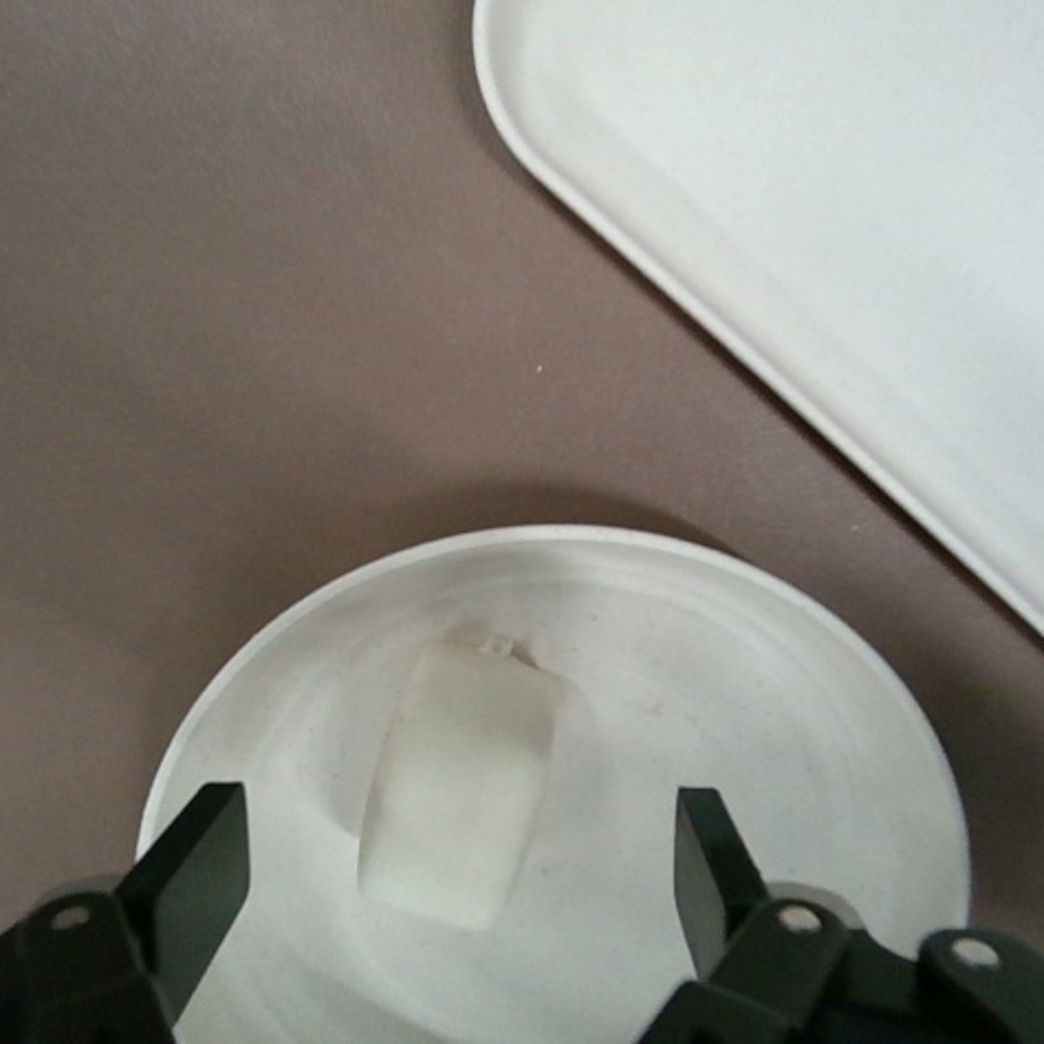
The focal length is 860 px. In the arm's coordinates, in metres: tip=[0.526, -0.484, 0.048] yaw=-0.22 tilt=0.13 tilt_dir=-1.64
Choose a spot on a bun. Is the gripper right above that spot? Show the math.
Bun: at (463, 789)
Spot straight below the gripper: (460, 833)
Gap right in the image ≈ 0.001 m
Gap up in the image ≈ 0.008 m
Image right, in the arm's axes = (cos(yaw), sin(yaw)) = (cos(-0.22), sin(-0.22)) = (0.976, -0.218)
Image up, in the arm's axes = (-sin(yaw), cos(yaw)) = (0.218, 0.976)
Move = gap right · image right + gap up · image up = 0.001 · (0.976, -0.218) + 0.008 · (0.218, 0.976) = (0.003, 0.008) m
New position = tip + move = (0.526, -0.484) + (0.003, 0.008) = (0.529, -0.476) m
Distance to move = √(0.003² + 0.008²) = 0.009 m
Lined up (within 0.02 m)? 0.009 < 0.02, so yes
